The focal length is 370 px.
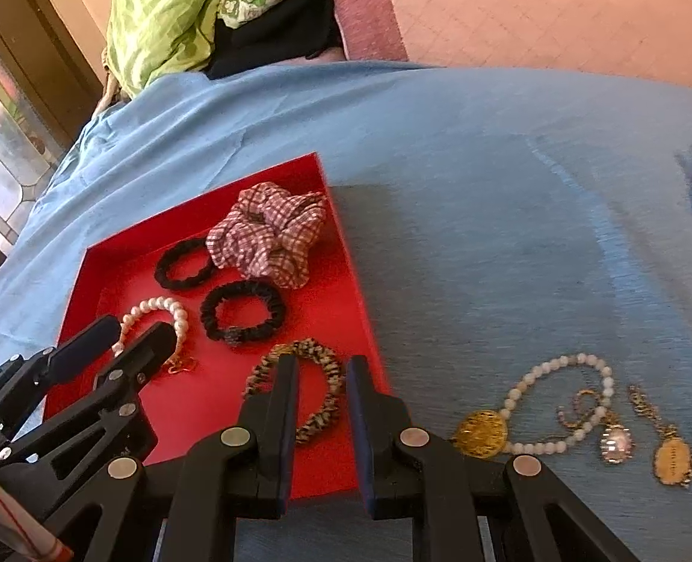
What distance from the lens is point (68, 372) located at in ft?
0.509

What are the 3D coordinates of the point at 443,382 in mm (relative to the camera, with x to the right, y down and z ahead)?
(51, 53, 184)

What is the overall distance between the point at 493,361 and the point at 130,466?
0.566 feet

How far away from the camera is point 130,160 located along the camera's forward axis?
16.63 inches

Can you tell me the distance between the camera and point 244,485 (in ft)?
0.217

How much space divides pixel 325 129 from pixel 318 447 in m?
0.310

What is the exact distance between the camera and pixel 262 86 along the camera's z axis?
0.442m

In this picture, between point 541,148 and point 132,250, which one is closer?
point 541,148

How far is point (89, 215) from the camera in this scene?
369 mm

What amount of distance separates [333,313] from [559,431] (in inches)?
5.77

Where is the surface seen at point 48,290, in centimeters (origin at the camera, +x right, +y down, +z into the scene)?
(-34.4, 1.4, 32.7)

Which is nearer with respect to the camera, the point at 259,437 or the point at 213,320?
the point at 259,437

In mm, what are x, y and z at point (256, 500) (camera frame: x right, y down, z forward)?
(-17, 45, 64)

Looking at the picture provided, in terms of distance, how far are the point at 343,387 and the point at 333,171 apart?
19.9cm

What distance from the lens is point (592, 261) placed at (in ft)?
0.641

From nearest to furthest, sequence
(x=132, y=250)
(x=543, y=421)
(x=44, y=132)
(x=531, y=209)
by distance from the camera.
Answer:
(x=543, y=421), (x=531, y=209), (x=132, y=250), (x=44, y=132)

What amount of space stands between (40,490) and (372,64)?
0.522 meters

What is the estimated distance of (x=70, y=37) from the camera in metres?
0.693

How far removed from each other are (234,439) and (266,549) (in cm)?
12.4

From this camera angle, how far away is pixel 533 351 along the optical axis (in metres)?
0.178

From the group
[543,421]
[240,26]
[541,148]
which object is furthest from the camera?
[240,26]

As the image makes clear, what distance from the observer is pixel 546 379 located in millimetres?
167

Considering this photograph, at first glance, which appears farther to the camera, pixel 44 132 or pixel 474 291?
pixel 44 132
